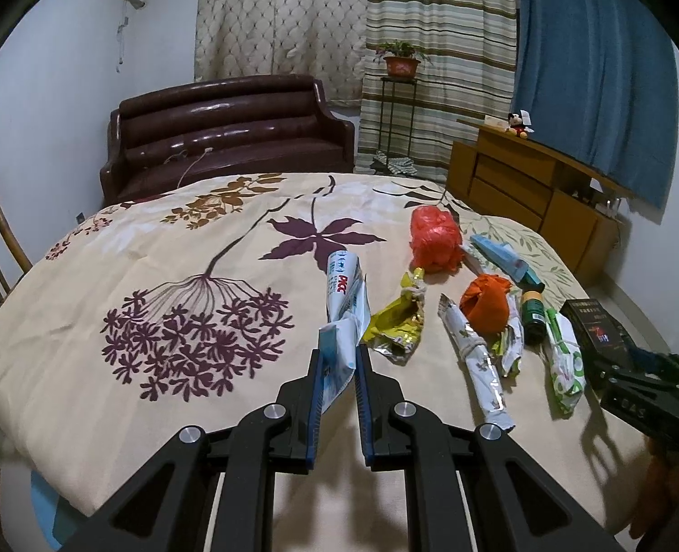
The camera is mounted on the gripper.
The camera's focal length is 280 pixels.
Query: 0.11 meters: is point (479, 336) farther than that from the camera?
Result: yes
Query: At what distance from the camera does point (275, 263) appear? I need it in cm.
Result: 24.9
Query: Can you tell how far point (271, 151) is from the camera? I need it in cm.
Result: 182.2
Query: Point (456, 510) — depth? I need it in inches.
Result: 1.4
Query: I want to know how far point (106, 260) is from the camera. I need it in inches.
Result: 9.6
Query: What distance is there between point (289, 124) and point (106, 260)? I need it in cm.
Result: 227.1
